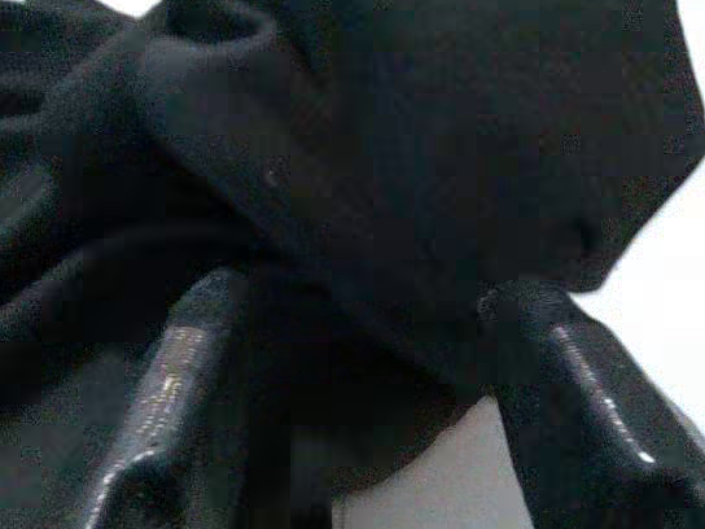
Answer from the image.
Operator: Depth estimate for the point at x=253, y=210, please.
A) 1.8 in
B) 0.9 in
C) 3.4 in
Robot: C
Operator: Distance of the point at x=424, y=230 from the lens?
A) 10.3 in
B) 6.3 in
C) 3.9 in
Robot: C
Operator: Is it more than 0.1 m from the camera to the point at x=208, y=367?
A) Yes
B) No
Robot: B
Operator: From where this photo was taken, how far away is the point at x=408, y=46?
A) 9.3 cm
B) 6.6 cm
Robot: A
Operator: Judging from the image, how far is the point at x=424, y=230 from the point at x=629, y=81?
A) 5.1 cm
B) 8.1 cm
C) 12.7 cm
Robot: A
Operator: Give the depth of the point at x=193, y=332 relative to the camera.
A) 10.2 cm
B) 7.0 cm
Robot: B
